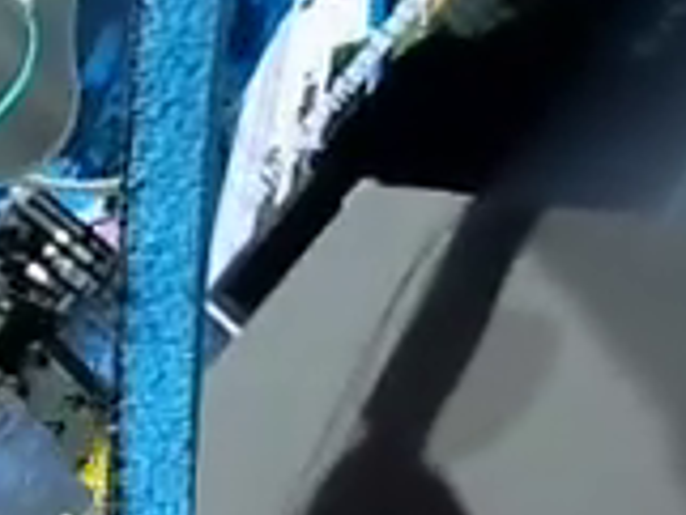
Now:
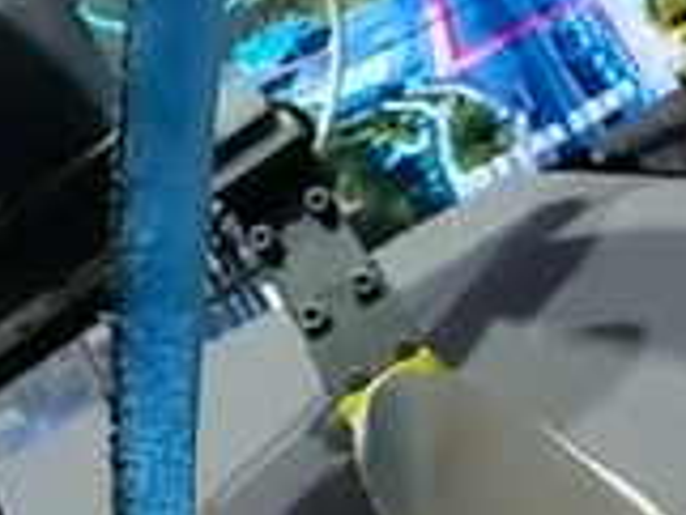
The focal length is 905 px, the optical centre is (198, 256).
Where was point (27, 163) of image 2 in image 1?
out of view
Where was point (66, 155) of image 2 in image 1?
out of view
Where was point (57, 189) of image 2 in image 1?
out of view
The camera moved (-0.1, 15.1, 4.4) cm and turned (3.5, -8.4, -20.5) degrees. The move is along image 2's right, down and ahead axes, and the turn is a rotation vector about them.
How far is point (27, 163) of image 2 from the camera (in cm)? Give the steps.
Same point in image 1: out of view, so can't triangulate
Depth by eye ≈ 19.3 cm
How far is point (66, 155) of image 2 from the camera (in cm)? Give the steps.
Same point in image 1: out of view, so can't triangulate
Depth by eye ≈ 19.8 cm
